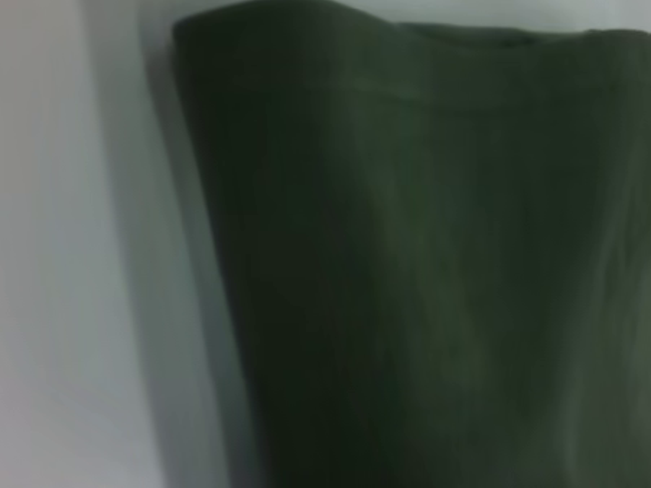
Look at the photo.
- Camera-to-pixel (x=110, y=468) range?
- 6.3 inches
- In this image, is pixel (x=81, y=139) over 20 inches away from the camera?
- no
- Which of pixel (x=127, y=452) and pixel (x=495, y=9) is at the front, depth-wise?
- pixel (x=127, y=452)
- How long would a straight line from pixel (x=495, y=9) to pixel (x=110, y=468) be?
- 8.3 inches
